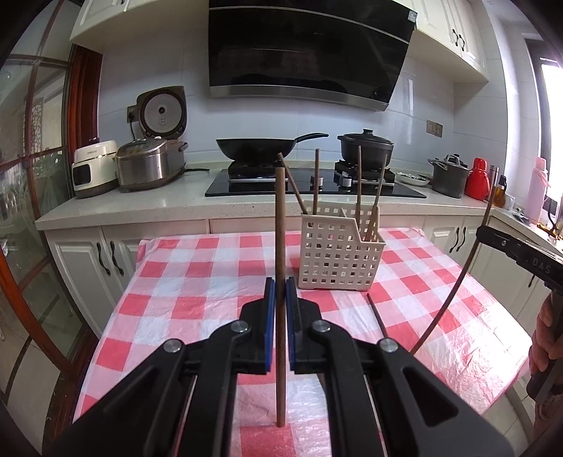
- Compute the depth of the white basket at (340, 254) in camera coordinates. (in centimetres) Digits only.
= 35.1
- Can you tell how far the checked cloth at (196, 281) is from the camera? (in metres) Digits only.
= 0.400
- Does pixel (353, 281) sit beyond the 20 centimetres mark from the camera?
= Yes.
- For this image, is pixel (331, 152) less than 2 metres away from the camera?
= Yes.
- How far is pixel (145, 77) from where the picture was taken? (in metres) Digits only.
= 0.761
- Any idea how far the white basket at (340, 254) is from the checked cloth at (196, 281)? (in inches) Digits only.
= 10.9
